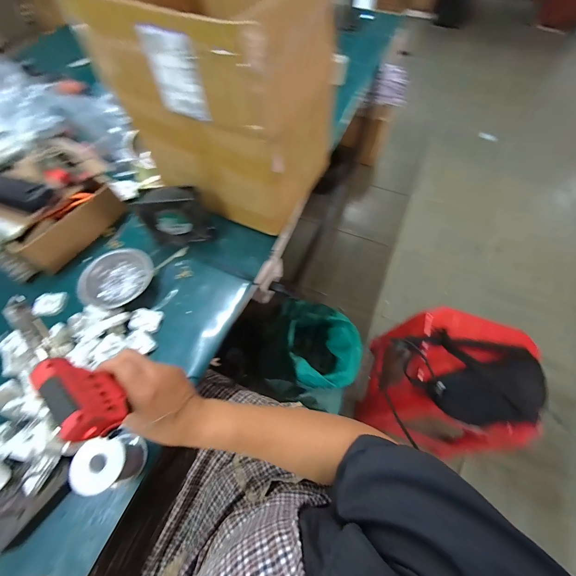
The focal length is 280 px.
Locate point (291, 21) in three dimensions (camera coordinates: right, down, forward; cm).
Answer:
(0.4, -33.1, 34.3)

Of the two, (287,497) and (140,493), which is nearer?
(287,497)

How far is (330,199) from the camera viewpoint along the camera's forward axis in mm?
1630

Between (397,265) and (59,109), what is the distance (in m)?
1.367

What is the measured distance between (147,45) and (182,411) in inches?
18.28

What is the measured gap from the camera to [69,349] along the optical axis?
492mm

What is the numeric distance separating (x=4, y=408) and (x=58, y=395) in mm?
298

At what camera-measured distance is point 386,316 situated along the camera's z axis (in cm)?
127.3

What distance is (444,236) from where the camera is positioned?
1401mm

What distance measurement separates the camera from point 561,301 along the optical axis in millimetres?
1254

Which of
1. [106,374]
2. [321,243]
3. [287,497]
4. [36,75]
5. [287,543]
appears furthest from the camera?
[321,243]

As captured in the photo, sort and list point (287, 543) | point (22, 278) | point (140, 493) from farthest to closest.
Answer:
point (22, 278)
point (140, 493)
point (287, 543)

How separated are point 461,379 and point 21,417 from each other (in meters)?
0.855

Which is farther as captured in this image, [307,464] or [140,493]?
[140,493]

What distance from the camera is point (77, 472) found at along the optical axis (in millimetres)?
356

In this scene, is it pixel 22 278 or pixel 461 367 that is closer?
pixel 22 278

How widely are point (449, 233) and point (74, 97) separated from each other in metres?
1.550

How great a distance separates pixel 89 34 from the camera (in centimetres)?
41.7

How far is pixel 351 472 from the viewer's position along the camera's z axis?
26.6cm

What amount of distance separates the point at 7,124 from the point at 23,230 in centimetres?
32.2

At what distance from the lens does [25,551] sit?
370mm

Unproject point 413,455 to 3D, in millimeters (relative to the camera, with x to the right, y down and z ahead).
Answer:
(114, 152, 250)

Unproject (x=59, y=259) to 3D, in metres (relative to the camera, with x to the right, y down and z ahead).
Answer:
(-0.492, -0.060, 0.595)
